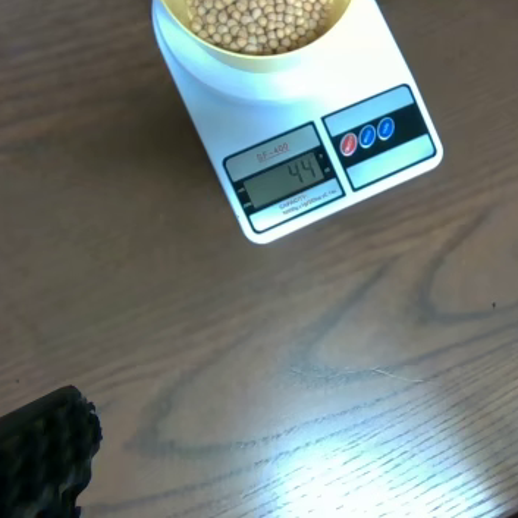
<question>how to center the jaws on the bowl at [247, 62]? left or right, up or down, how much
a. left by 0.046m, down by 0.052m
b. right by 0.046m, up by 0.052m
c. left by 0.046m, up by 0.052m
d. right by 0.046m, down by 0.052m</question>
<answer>c. left by 0.046m, up by 0.052m</answer>
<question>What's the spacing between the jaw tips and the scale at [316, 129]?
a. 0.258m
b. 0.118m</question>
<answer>a. 0.258m</answer>
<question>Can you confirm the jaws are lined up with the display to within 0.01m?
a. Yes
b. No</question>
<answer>b. No</answer>
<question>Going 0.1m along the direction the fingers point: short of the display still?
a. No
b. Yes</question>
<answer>b. Yes</answer>
